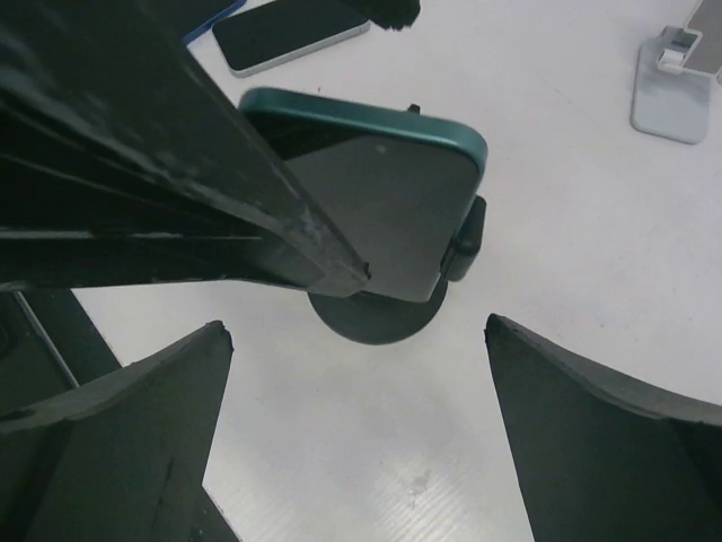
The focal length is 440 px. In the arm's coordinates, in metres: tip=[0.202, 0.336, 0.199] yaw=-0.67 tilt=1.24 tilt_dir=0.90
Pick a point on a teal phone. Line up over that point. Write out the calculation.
Teal phone: pixel (395, 175)
Where the gripper would land: (358, 328)
Error right in the image ≈ 0.011 m
Error up in the image ≈ 0.037 m
Image right, in the arm's axes = (cos(yaw), sin(yaw)) = (cos(-0.67), sin(-0.67)) = (0.784, -0.621)
Image up, in the arm's axes = (-sin(yaw), cos(yaw)) = (0.621, 0.784)
Move = error right × image right + error up × image up = 0.011 × (0.784, -0.621) + 0.037 × (0.621, 0.784) = (0.032, 0.022) m
Goal = tip + move = (0.202, 0.336) + (0.032, 0.022) = (0.234, 0.358) m
Distance to move = √(0.032² + 0.022²) = 0.039 m
Lined up to begin with (within 0.02 m)? 0.039 ≥ 0.02, so no
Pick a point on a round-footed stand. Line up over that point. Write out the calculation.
Round-footed stand: pixel (369, 318)
Where the gripper would land: (358, 328)
Error right in the image ≈ 0.008 m
Error up in the image ≈ 0.050 m
Image right, in the arm's axes = (cos(yaw), sin(yaw)) = (cos(-0.67), sin(-0.67)) = (0.784, -0.621)
Image up, in the arm's axes = (-sin(yaw), cos(yaw)) = (0.621, 0.784)
Move = error right × image right + error up × image up = 0.008 × (0.784, -0.621) + 0.050 × (0.621, 0.784) = (0.037, 0.034) m
Goal = tip + move = (0.202, 0.336) + (0.037, 0.034) = (0.239, 0.370) m
Distance to move = √(0.037² + 0.034²) = 0.050 m
Lined up to begin with (within 0.02 m)? 0.050 ≥ 0.02, so no
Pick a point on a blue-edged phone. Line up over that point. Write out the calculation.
Blue-edged phone: pixel (192, 17)
Where the gripper would land: (358, 328)
Error right in the image ≈ -0.163 m
Error up in the image ≈ 0.347 m
Image right, in the arm's axes = (cos(yaw), sin(yaw)) = (cos(-0.67), sin(-0.67)) = (0.784, -0.621)
Image up, in the arm's axes = (-sin(yaw), cos(yaw)) = (0.621, 0.784)
Move = error right × image right + error up × image up = -0.163 × (0.784, -0.621) + 0.347 × (0.621, 0.784) = (0.088, 0.373) m
Goal = tip + move = (0.202, 0.336) + (0.088, 0.373) = (0.290, 0.709) m
Distance to move = √(0.088² + 0.373²) = 0.383 m
Lined up to begin with (within 0.02 m)? 0.383 ≥ 0.02, so no
